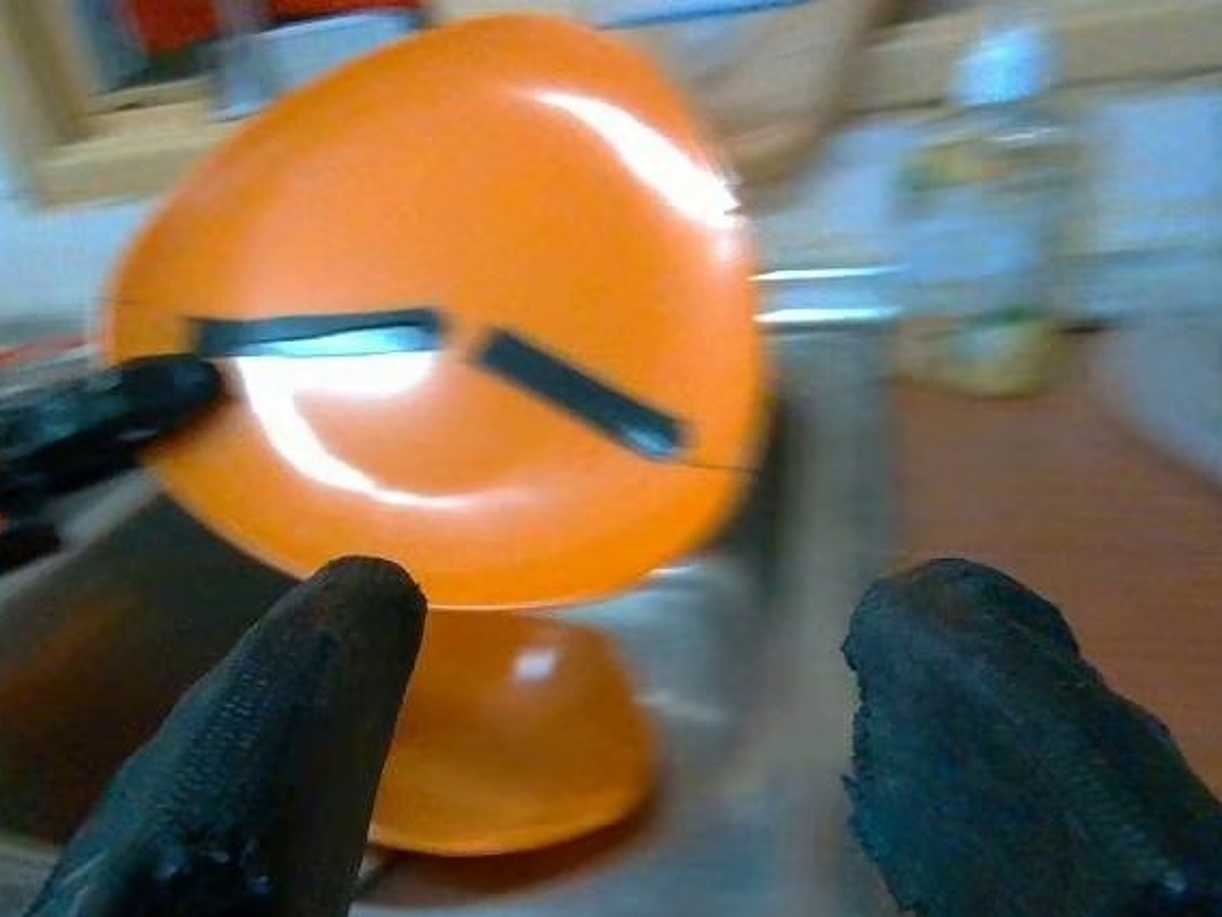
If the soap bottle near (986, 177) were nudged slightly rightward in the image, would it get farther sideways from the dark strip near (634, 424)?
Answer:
yes
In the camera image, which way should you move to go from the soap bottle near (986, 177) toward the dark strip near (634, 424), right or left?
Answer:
left
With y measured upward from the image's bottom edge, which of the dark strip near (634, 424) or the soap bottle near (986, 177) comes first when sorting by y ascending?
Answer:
the dark strip
